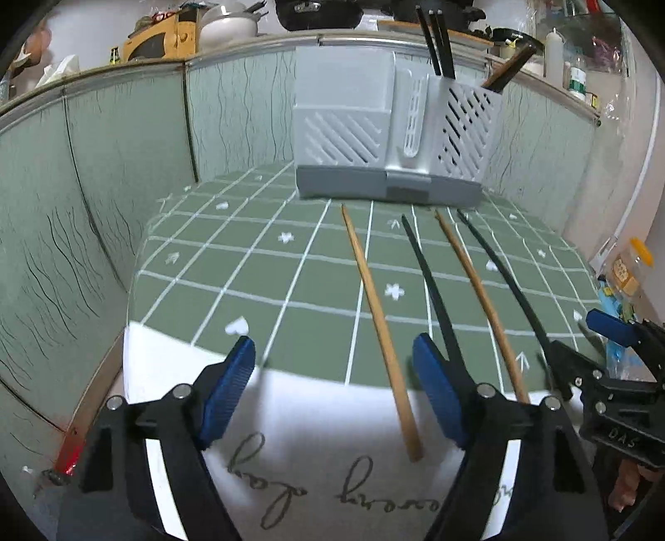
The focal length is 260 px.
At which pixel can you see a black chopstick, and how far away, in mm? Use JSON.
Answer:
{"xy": [428, 283], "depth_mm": 186}

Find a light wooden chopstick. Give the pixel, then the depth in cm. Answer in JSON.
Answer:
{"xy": [376, 312], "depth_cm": 16.1}

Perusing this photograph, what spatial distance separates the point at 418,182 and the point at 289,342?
22.9cm

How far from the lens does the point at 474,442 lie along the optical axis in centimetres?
5.0

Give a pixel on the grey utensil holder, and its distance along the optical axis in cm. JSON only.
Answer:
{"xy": [374, 137], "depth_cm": 24.6}

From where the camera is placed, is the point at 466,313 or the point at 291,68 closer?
the point at 466,313

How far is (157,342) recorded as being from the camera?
137mm

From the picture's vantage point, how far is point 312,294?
0.176 meters

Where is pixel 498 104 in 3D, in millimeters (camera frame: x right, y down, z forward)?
(191, -198, 198)

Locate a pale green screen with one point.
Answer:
(104,166)

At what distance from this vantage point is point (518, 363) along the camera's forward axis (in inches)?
5.23

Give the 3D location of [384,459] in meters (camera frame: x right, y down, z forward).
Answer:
(0.024, 0.086, 0.096)

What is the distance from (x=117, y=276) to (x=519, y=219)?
0.893 meters

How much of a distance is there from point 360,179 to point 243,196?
0.146 m

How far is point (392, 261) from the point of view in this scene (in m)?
0.207

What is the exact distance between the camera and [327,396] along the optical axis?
0.123 metres

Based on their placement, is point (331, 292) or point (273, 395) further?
point (331, 292)

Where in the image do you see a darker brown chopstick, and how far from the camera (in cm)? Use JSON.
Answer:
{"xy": [486, 300], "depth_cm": 16.9}

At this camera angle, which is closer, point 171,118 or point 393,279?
point 393,279

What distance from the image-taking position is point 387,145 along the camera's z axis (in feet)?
0.836

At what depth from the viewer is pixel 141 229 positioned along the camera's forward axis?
58.1 cm

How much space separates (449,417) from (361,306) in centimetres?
10.4
